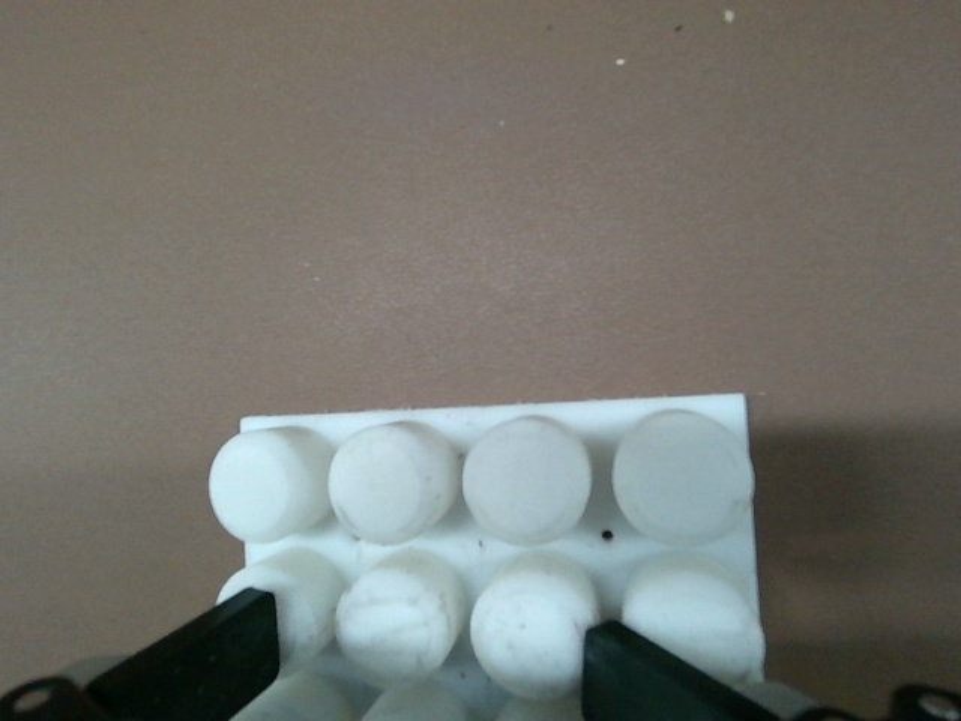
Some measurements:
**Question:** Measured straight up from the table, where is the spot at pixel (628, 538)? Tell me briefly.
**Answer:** It's 0.018 m up.

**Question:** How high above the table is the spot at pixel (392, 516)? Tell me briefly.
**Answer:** It's 0.033 m up.

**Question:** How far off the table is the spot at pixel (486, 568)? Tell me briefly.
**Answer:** Its height is 0.020 m.

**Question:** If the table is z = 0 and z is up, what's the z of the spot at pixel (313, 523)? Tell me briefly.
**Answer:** Its height is 0.024 m.

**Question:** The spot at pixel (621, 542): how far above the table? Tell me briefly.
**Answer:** It's 0.018 m up.

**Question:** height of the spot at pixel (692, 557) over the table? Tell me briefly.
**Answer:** Its height is 0.020 m.

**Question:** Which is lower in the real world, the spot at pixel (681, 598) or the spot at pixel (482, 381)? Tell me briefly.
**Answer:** It's the spot at pixel (482, 381).

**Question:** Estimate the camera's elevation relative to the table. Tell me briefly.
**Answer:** The camera is at 0.146 m.

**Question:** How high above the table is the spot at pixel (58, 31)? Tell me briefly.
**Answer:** Its height is 0.000 m.

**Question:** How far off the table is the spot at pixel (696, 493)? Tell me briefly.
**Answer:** It's 0.031 m up.

